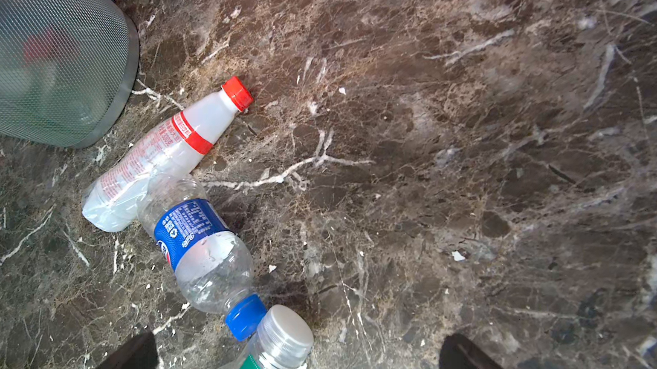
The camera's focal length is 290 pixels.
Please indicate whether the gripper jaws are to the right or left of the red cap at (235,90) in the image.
right
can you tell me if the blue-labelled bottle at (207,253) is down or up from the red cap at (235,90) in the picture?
down
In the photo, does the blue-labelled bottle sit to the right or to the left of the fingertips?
left
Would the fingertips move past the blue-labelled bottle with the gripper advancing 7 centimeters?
No.
